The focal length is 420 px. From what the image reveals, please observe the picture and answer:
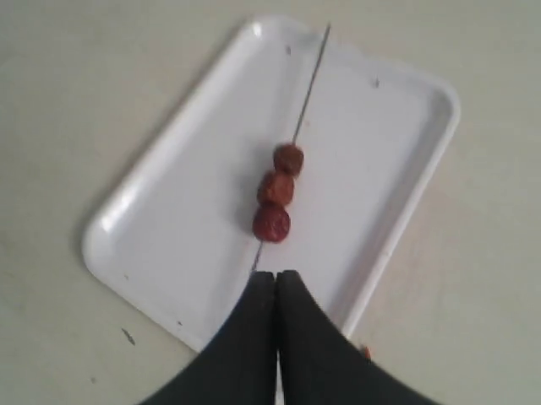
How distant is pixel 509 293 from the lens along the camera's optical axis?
27.0 centimetres

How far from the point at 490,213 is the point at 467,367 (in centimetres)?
10.5

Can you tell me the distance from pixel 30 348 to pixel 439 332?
26.9 centimetres

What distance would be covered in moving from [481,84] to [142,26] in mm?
306

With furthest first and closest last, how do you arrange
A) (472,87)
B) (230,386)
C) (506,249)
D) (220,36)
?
(220,36) > (472,87) > (506,249) > (230,386)

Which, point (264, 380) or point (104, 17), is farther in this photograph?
point (104, 17)

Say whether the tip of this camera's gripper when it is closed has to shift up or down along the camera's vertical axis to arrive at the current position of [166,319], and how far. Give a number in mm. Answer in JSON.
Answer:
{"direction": "down", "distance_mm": 55}

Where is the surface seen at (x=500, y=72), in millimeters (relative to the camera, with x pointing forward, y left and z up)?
(343, -188, 92)

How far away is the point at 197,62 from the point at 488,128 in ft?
0.814

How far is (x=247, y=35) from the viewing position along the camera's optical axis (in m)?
0.376

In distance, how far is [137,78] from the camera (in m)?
0.374

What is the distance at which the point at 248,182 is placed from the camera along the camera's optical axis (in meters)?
0.319

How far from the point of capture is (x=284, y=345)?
0.298ft

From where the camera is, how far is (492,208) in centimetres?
29.5

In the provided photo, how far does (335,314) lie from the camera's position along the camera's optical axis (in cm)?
27.1

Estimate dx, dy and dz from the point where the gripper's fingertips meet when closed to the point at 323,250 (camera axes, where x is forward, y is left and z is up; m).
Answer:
(0.172, -0.036, -0.011)

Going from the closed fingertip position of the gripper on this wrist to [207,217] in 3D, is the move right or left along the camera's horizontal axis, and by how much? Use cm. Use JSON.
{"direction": "left", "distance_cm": 4.8}

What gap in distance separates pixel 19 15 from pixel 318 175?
0.346 m

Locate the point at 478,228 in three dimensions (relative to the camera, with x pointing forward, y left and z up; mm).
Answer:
(290, -144, -29)

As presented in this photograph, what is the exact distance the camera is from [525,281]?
27.2 centimetres

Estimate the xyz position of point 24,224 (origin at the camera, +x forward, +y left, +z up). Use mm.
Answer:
(324, 188, -29)

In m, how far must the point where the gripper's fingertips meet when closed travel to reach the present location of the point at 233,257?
0.178

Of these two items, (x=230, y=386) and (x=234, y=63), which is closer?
(x=230, y=386)

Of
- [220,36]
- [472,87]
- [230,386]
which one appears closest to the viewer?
[230,386]

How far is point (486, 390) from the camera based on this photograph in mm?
247

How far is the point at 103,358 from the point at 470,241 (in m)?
0.257
